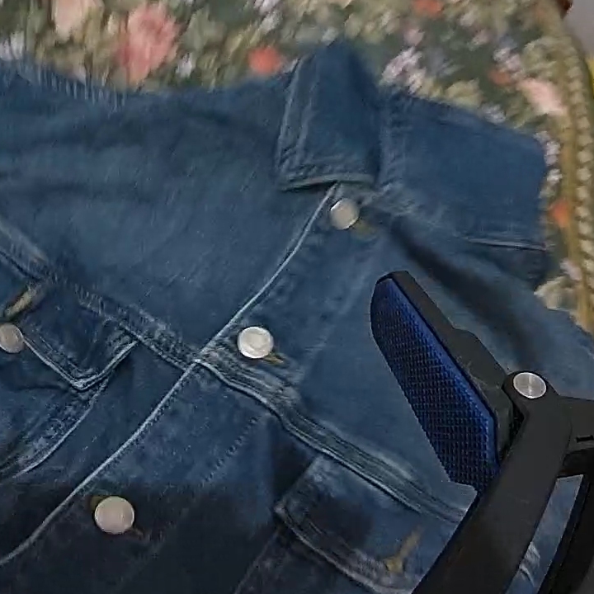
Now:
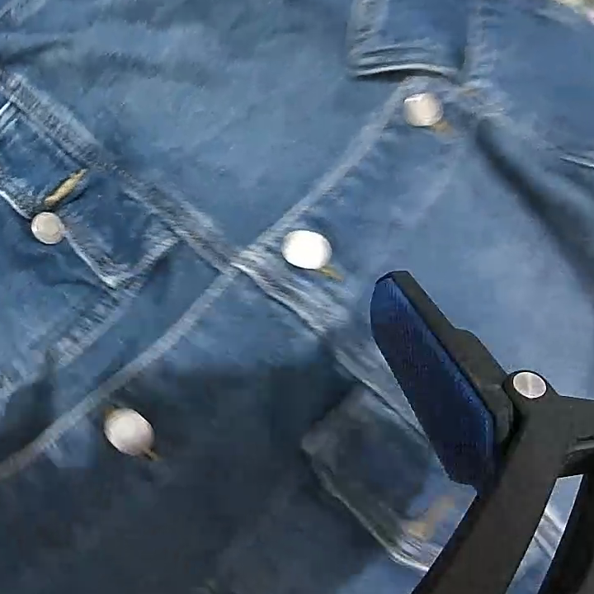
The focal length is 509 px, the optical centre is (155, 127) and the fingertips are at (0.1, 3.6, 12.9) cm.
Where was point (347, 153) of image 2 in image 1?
[280, 257]
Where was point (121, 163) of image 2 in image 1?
[72, 277]
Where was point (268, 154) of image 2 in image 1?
[209, 263]
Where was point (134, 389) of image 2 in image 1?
[111, 476]
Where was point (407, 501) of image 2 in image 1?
[379, 543]
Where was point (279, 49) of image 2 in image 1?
[211, 167]
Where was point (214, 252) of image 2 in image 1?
[171, 352]
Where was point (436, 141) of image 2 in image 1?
[357, 240]
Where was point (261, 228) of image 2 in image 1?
[211, 327]
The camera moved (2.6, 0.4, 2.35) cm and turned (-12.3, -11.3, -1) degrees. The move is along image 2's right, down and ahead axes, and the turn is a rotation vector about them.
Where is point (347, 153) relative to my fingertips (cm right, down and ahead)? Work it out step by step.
Same point in image 1: (280, 257)
Lens distortion: too large to triangulate
Estimated depth ≈ 22.8 cm
Right of the camera ≈ 9.1 cm
Down from the camera ≈ 1.2 cm
Offset = (right, down, depth) - fingertips = (9.1, 1.2, 22.8) - (0.1, 3.6, 12.9) = (9.0, -2.4, 9.9) cm
Between the fingers? no
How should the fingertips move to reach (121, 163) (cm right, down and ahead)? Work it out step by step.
Same point in image 1: (72, 277)
Lens distortion: small
Corrected for the turn = (72, 277) rotated by (12.3, 11.3, 1) degrees = (173, 162)
Shift in x = 173 - 121 = 52 px
Pixels from centre = 173 - 155 = 18 px
Depth = (focal length * move right - pixels from centre * move ahead) / shift = (509 * 2.6 - 18 * 2.35) / 52 = (1323.4 - 42.3) / 52 = 1281.1 / 52 = 24.6 cm
Right of the camera = (x - centre x) * depth / focal length = (121 - 155) * 24.6 / 509 = -1.6 cm
Down from the camera = (y - centre y) * depth / focal length = (163 - 127) * 24.6 / 509 = 1.7 cm
Offset = (right, down, depth) - fingertips = (-1.6, 1.7, 24.6) - (0.1, 3.6, 12.9) = (-1.7, -1.9, 11.7) cm
Between the fingers? no
